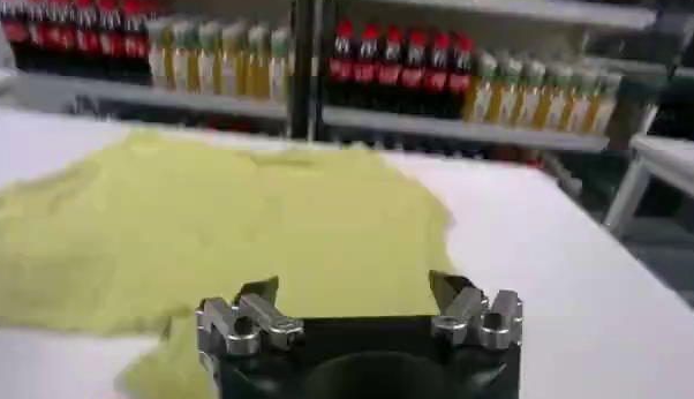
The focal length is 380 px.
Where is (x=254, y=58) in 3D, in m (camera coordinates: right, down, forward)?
(-0.280, -0.425, 1.152)

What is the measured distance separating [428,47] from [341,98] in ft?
0.97

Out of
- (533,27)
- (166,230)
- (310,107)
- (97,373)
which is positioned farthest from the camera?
(533,27)

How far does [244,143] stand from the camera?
669 mm

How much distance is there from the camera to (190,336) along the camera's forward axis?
293mm

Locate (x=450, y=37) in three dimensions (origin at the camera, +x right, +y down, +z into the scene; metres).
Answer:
(0.304, -0.477, 1.127)

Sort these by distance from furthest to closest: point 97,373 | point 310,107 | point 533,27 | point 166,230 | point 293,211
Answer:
point 533,27
point 310,107
point 293,211
point 166,230
point 97,373

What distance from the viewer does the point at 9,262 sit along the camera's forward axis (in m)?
0.34

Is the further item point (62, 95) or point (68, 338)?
point (62, 95)

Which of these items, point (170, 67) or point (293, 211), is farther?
point (170, 67)

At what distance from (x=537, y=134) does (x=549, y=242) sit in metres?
0.79

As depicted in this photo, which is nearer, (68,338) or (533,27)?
(68,338)

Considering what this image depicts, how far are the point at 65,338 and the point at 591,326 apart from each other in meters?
0.45

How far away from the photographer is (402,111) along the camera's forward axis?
1.19 meters

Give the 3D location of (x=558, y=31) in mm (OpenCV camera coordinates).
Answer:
(761, -602, 1367)

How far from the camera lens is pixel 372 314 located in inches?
13.29

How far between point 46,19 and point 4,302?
3.912 feet

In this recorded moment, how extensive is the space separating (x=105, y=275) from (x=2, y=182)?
0.833ft

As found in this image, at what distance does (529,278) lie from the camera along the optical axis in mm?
413

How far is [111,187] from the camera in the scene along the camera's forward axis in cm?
48.4

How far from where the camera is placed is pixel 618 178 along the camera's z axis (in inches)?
45.71

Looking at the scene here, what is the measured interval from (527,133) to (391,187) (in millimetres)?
786

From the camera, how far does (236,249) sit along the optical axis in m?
0.40
